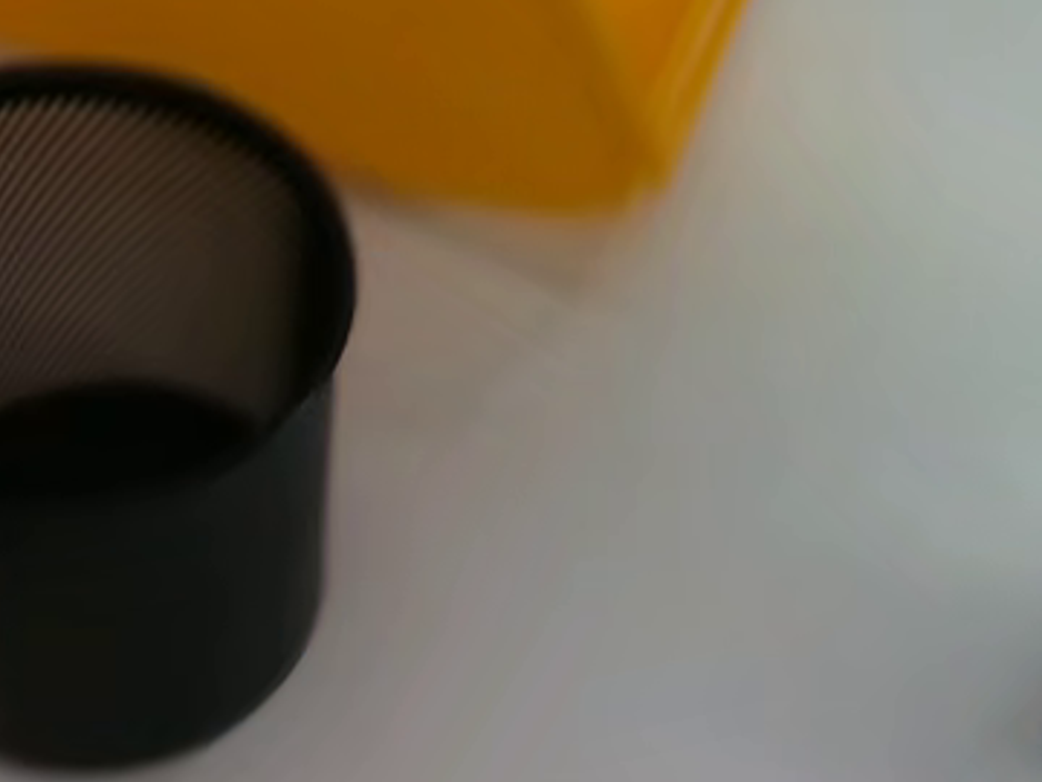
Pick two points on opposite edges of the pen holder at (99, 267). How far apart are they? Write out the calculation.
True size: about 12.2 cm
Edge pixels: (95, 68), (95, 766)
Size in pixels = 766 - 68 = 698 px
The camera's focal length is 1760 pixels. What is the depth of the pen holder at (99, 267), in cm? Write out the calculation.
Distance from the camera = focal length * true size / size in pixels = 1760 * 12.2 / 698 = 30.8 cm
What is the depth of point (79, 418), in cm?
34.7
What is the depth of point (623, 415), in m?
0.382
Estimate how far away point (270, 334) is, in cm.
31.8
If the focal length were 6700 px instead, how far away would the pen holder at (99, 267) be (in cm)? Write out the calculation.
Distance from the camera = focal length * true size / size in pixels = 6700 * 12.2 / 698 = 117.1 cm
